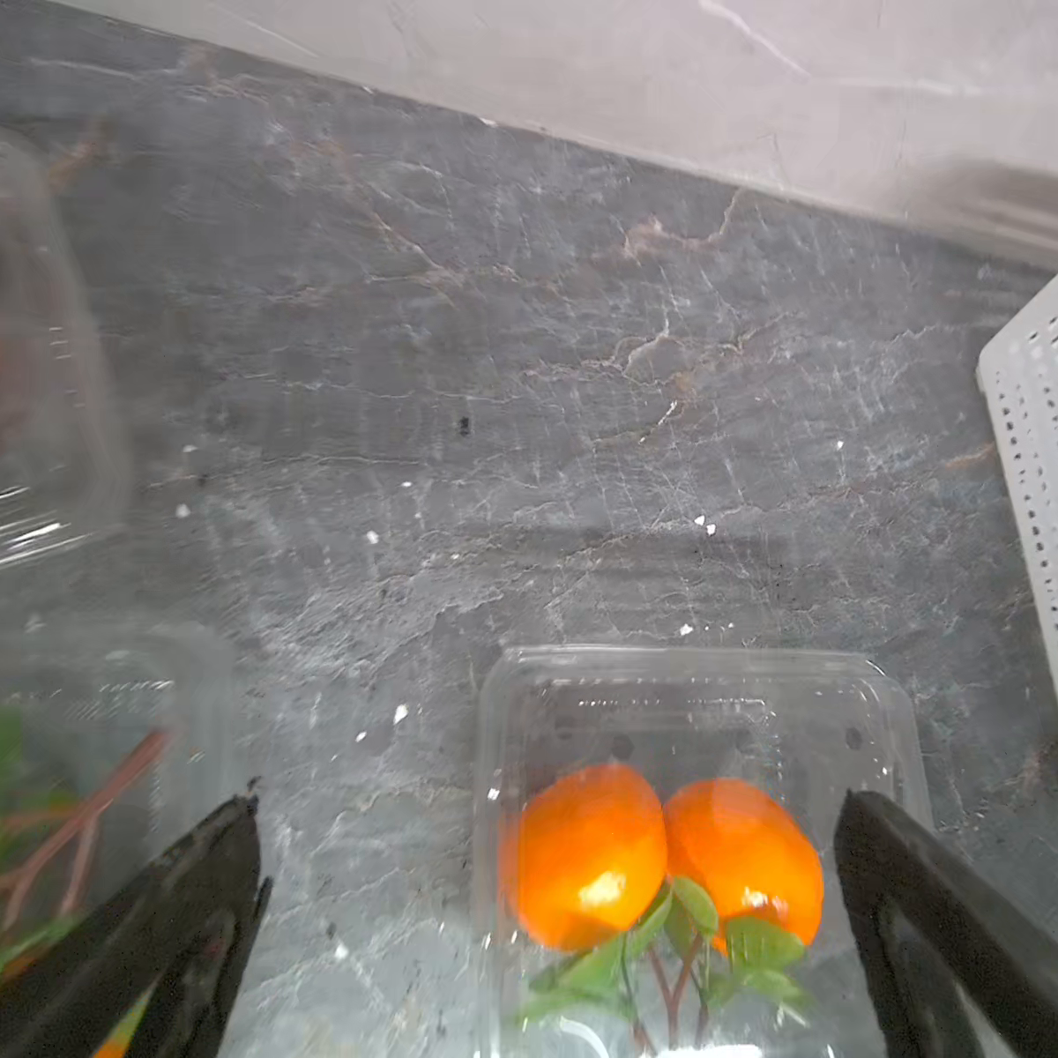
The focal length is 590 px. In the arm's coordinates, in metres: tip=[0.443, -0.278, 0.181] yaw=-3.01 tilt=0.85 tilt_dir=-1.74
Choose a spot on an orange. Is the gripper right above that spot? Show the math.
Orange: at (584, 850)
Going straight down, the gripper lands at: (425, 772)
Gap right in the image ≈ 0.047 m
Gap up in the image ≈ -0.020 m
Image right, in the arm's axes = (cos(yaw), sin(yaw)) = (cos(-3.01), sin(-3.01)) = (-0.991, -0.131)
Image up, in the arm's axes = (-sin(yaw), cos(yaw)) = (0.131, -0.991)
Move = gap right × image right + gap up × image up = 0.047 × (-0.991, -0.131) + (-0.020) × (0.131, -0.991) = (-0.049, 0.014) m
Goal = tip + move = (0.443, -0.278) + (-0.049, 0.014) = (0.394, -0.264) m
Distance to move = √((-0.049)² + 0.014²) = 0.051 m
Lined up (within 0.02 m)? 0.051 ≥ 0.02, so no
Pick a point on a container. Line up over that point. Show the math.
Container: at (795, 721)
Going straight down, the gripper lands at: (425, 772)
Gap right in the image ≈ 0.180 m
Gap up in the image ≈ 0.019 m
Image right, in the arm's axes = (cos(yaw), sin(yaw)) = (cos(-3.01), sin(-3.01)) = (-0.991, -0.131)
Image up, in the arm's axes = (-sin(yaw), cos(yaw)) = (0.131, -0.991)
Move = gap right × image right + gap up × image up = 0.180 × (-0.991, -0.131) + 0.019 × (0.131, -0.991) = (-0.176, -0.042) m
Goal = tip + move = (0.443, -0.278) + (-0.176, -0.042) = (0.267, -0.320) m
Distance to move = √((-0.176)² + (-0.042)²) = 0.181 m
Lined up to begin with (within 0.02 m)? 0.181 ≥ 0.02, so no
